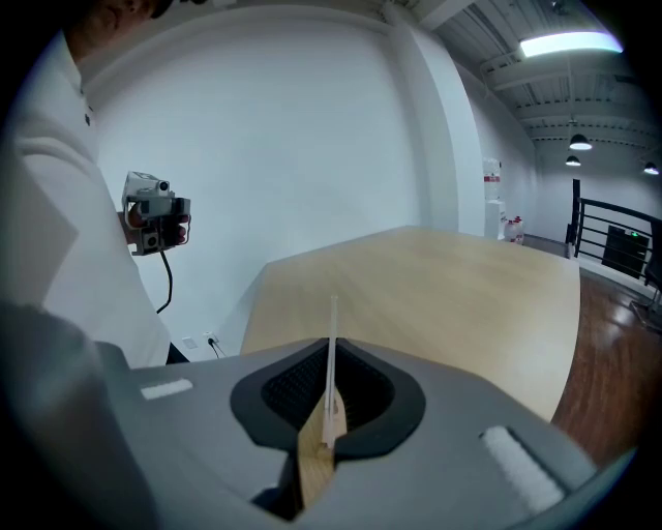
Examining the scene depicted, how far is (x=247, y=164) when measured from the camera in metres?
0.69

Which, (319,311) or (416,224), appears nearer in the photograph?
(319,311)

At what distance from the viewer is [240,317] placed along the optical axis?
2.968ft

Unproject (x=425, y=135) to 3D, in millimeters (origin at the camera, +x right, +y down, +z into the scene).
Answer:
(714, -980, 890)

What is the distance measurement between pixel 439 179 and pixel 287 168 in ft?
3.53

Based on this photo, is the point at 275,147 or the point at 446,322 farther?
the point at 275,147

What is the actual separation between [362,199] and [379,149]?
367 mm

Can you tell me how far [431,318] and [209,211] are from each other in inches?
41.01

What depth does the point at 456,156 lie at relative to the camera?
0.79 m

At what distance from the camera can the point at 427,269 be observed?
448 millimetres

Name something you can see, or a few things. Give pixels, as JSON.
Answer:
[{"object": "thin white sheet", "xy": [331, 342]}]

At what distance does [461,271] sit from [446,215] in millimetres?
879

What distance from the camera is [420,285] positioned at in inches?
15.15

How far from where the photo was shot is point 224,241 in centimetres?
76.7

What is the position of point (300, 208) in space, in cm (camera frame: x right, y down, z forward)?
(-18.0, -30.7, 84.3)

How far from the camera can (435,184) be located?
1001 millimetres

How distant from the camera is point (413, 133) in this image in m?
0.90

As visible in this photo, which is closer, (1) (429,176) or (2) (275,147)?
(2) (275,147)
